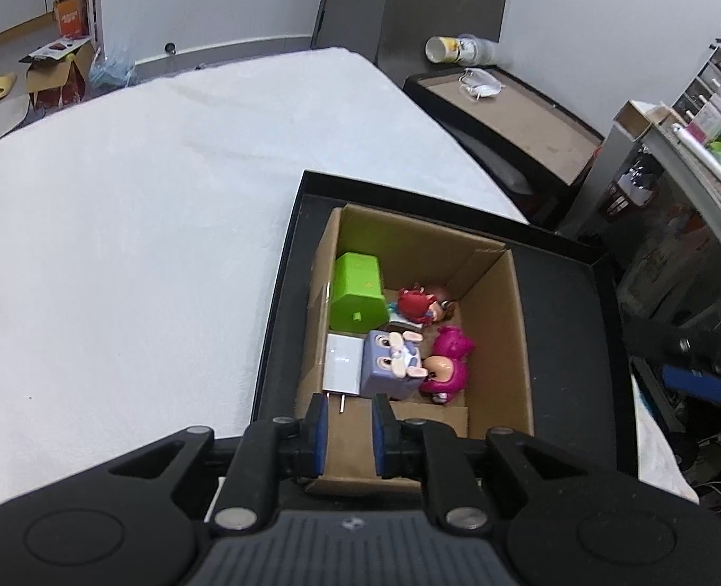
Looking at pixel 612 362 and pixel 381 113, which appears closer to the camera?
pixel 612 362

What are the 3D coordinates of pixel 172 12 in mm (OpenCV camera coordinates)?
(-653, -1003, 1013)

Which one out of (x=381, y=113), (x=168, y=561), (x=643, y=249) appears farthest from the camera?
(x=643, y=249)

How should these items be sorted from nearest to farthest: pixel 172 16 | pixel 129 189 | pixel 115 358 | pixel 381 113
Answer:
pixel 115 358 < pixel 129 189 < pixel 381 113 < pixel 172 16

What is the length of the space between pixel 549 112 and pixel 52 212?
973mm

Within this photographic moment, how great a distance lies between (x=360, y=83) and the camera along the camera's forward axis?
0.572 m

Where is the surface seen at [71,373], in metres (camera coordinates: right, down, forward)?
(-0.242, 0.065, 0.261)

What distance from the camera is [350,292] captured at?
0.296 m

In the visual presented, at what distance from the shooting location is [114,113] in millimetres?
424

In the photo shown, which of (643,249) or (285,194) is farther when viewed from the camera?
(643,249)

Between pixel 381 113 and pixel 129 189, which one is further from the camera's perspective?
pixel 381 113

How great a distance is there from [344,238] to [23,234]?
353 mm

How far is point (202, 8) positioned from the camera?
106.9 cm

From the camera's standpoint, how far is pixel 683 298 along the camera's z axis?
57.6 centimetres

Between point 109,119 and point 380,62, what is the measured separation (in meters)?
0.533

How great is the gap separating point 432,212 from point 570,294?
0.662 feet

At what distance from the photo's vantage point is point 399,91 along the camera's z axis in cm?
58.6

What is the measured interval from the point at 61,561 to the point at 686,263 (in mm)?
824

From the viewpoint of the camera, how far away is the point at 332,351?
29.8 centimetres

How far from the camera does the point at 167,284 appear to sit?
32.7 cm

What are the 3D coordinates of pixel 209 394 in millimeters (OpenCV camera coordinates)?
(-119, 79, 288)

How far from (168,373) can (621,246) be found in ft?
3.113

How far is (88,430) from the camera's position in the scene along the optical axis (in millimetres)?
244
